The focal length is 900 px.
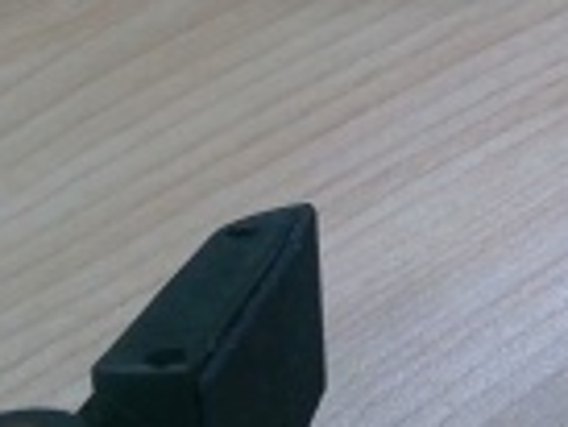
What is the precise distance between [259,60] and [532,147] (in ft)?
0.193

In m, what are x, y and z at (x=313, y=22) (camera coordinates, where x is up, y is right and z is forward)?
(0.040, 0.007, 0.191)

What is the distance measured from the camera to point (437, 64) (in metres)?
0.177

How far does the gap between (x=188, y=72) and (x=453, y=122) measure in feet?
0.180

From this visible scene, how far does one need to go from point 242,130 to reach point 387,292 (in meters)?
0.047

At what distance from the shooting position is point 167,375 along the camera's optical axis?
71 millimetres

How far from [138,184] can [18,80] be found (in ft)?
0.132

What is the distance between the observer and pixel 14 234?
0.555ft

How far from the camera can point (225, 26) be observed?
7.65 inches

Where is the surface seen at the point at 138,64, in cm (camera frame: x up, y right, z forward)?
(3.0, -2.7, 19.1)

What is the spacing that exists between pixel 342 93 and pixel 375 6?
26 millimetres

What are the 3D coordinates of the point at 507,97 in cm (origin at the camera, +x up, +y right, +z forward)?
(2.2, 4.3, 16.8)

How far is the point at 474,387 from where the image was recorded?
0.438 ft

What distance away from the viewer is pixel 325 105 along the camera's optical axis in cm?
17.6

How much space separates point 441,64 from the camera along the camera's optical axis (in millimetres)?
177

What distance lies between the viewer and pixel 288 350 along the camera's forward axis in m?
0.089

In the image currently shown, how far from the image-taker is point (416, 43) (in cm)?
18.2
